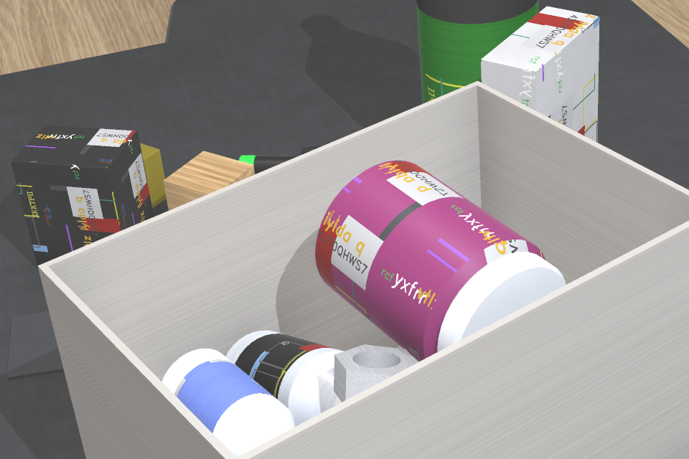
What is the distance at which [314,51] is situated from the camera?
1304mm

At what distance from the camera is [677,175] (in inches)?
42.07

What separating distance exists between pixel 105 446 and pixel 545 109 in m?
0.352

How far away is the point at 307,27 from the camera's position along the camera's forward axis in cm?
135.1

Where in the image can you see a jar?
(425, 259)

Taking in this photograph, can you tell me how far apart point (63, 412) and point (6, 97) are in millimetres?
473

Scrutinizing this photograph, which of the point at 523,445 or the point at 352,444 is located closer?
the point at 352,444

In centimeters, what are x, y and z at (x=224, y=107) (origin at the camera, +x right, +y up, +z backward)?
(-10.7, 10.8, -122.7)

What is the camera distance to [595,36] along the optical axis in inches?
36.47

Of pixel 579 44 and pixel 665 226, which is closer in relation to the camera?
pixel 665 226

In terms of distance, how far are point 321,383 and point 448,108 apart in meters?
0.208

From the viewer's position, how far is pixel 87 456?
2.618 feet

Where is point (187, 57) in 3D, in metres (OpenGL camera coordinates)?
(-0.149, 0.164, -1.319)

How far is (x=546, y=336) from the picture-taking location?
0.677 m

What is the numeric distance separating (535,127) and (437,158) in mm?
71

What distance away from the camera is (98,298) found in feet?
2.481

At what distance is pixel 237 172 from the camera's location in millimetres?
1033
